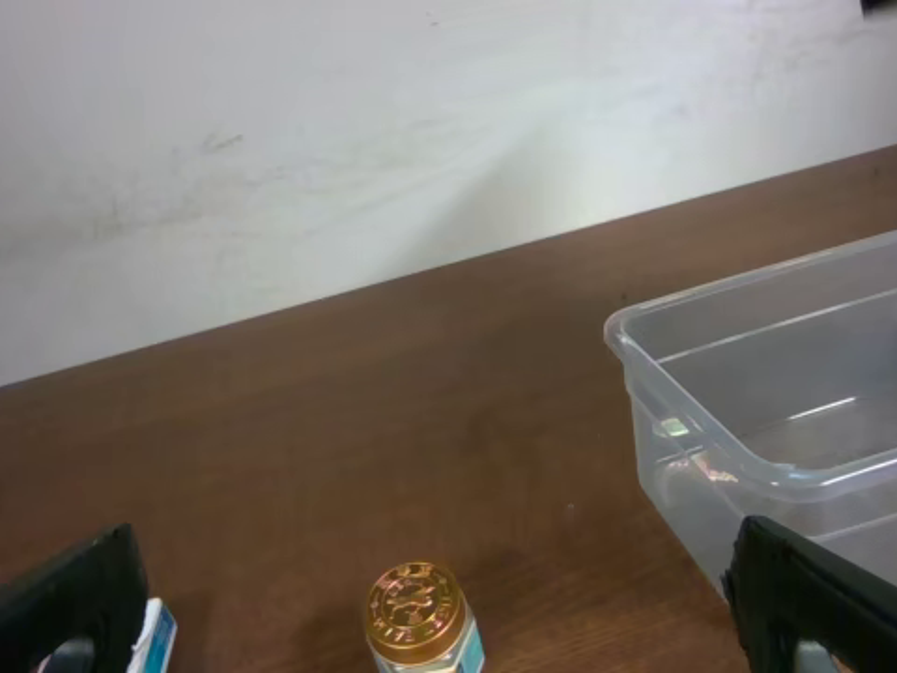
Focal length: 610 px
Input: The container located at (834, 414) never gets reached by a sideways scan starting at the image centre if the scan goes which way, left or right?
Output: left
Input: If the photo were rotated a quarter turn clockwise, would the container located at (834, 414) end up nearer the top or bottom?
Output: bottom
